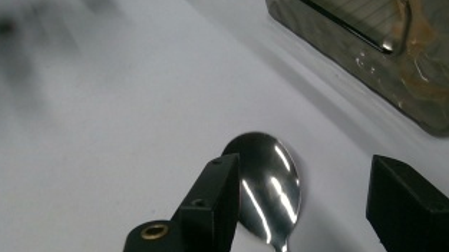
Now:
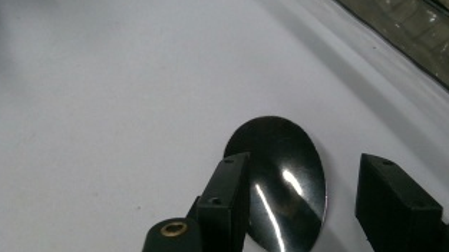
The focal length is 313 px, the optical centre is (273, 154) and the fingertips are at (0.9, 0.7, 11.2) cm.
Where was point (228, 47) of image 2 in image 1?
[221, 81]
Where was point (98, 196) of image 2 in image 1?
[119, 204]
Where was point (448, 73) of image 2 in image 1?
[392, 93]
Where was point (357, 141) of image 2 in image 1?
[325, 148]
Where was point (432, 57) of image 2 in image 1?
[380, 82]
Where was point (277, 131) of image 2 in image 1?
[259, 142]
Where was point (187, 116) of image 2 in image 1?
[188, 137]
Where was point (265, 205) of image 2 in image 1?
[253, 202]
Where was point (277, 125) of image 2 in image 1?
[259, 138]
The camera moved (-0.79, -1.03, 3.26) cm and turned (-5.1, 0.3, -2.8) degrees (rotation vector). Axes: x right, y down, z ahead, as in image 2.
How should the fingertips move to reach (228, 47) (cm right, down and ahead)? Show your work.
In image 1: (221, 81)
Lens distortion: small
Corrected for the turn = (221, 81) rotated by (5.1, -0.3, 2.8) degrees = (222, 48)
Shift in x = 222 − 228 = -6 px, too small to triangulate
Estimated depth ≈ 15.9 cm
Right of the camera = (x − centre x) × depth ÷ focal length = (228 − 273) × 15.9 ÷ 313 = -2.3 cm
Down from the camera = (y − centre y) × depth ÷ focal length = (47 − 154) × 15.9 ÷ 313 = -5.4 cm
From the fingertips = (right, down, depth) − fingertips = (-2.3, -5.4, 15.9) − (0.9, 0.7, 11.2) = (-3.2, -6.1, 4.7) cm
Between the fingers? no
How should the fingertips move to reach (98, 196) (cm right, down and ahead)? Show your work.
In image 1: (119, 204)
Lens distortion: small
Corrected for the turn = (119, 204) rotated by (5.1, -0.3, 2.8) degrees = (117, 168)
Shift in y = 168 − 196 = -28 px
Pixels from centre = 168 − 154 = 14 px
Depth = (focal length × move down − pixels from centre × move ahead) ÷ shift = (313 × (-1.03) − 14 × 3.26) ÷ (-28) = (-322.39 − 45.64) ÷ (-28) = -368.03 ÷ (-28) = 13.1 cm
Right of the camera = (x − centre x) × depth ÷ focal length = (98 − 273) × 13.1 ÷ 313 = -7.3 cm
Down from the camera = (y − centre y) × depth ÷ focal length = (196 − 154) × 13.1 ÷ 313 = 1.8 cm
From the fingertips = (right, down, depth) − fingertips = (-7.3, 1.8, 13.1) − (0.9, 0.7, 11.2) = (-8.2, 1.1, 1.9) cm
Between the fingers? no
